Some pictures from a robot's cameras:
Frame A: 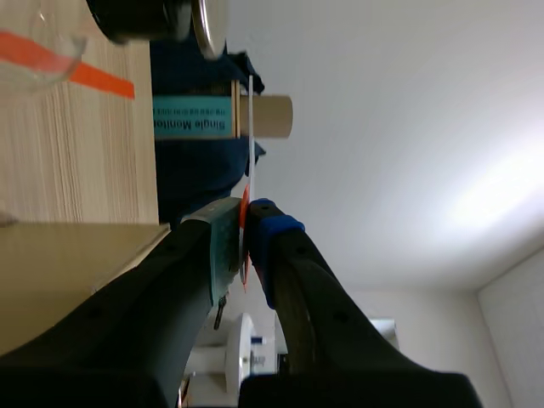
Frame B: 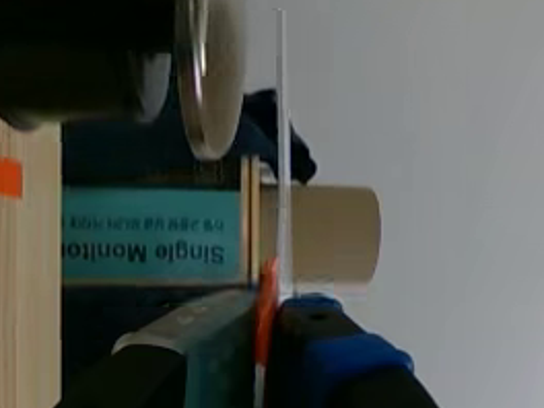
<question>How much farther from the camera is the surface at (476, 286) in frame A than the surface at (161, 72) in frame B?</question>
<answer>2.26 metres</answer>
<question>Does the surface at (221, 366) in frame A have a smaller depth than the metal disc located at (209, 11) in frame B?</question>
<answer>No</answer>
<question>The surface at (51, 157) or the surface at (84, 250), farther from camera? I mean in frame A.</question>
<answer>The surface at (51, 157)</answer>
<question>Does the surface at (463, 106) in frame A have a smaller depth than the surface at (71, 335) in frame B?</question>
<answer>No</answer>
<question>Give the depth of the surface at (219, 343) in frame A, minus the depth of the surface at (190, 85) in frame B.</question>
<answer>2.31 metres</answer>
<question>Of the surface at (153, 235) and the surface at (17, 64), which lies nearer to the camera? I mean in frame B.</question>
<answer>The surface at (17, 64)</answer>
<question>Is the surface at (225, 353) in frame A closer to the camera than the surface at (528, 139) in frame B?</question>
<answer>No</answer>
